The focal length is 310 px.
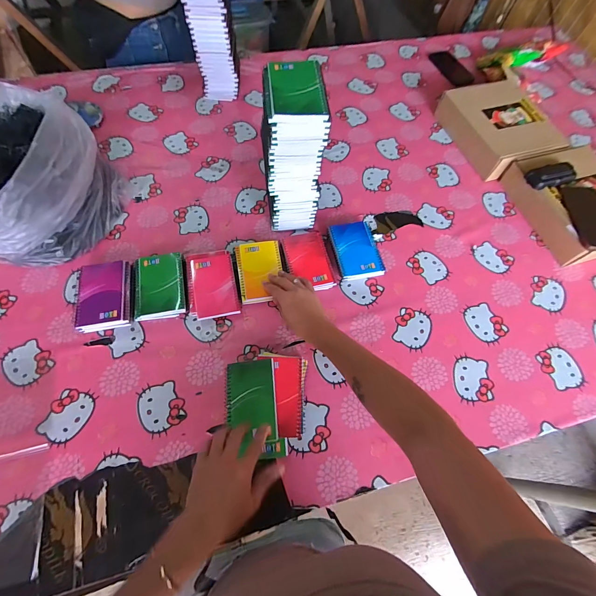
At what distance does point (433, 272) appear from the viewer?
2.254 ft

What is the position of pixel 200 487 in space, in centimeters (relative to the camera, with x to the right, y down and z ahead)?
(-12.6, 24.4, 40.2)

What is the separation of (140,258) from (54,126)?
279mm

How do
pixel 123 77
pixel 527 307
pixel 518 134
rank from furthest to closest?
pixel 123 77
pixel 518 134
pixel 527 307

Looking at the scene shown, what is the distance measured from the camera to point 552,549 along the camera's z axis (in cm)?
23.6

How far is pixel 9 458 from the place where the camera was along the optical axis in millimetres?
492

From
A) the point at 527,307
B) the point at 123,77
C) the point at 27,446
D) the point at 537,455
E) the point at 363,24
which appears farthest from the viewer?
the point at 363,24

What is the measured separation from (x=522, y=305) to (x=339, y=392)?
1.453 ft

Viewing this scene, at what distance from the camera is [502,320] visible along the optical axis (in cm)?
64.6

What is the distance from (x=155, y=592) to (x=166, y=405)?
10.25 inches

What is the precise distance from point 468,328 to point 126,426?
0.665 metres

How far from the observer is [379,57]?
104.9 centimetres

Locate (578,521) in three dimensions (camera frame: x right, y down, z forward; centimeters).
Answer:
(125.4, 99.8, 139.2)

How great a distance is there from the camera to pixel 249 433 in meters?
0.484

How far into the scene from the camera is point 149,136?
837 millimetres

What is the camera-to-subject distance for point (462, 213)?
2.508ft

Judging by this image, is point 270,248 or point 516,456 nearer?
point 270,248

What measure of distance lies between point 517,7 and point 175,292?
193.4cm

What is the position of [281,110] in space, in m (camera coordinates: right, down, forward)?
(-0.024, -0.277, 0.461)

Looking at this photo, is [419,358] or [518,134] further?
[518,134]

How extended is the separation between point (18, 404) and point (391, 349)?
664mm

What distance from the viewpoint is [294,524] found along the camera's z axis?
0.689m

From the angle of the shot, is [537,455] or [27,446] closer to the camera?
[27,446]
